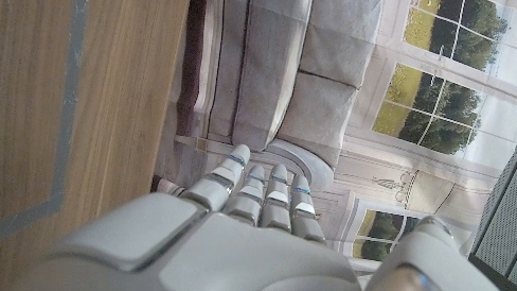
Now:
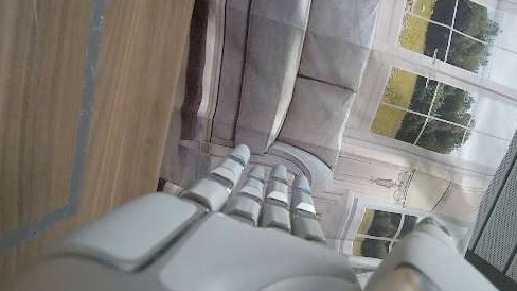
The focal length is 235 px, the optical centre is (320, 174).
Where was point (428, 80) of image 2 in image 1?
[434, 77]
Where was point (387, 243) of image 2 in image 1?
[388, 245]
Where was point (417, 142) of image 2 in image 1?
[421, 142]
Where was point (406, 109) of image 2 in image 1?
[410, 108]
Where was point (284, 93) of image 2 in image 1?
[284, 89]
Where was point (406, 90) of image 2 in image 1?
[410, 88]
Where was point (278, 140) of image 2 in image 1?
[277, 138]
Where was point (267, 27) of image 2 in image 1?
[267, 19]
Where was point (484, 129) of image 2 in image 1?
[490, 129]
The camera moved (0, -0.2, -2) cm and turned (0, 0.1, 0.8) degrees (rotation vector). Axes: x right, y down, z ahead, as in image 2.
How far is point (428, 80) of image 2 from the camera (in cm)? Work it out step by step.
In image 1: (434, 77)
Lens distortion: small, but non-square pixels can throw off triangulation
Depth by eye ≈ 58.3 cm
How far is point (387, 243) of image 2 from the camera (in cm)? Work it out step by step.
In image 1: (388, 245)
Lens distortion: small, but non-square pixels can throw off triangulation
Depth by eye ≈ 73.9 cm
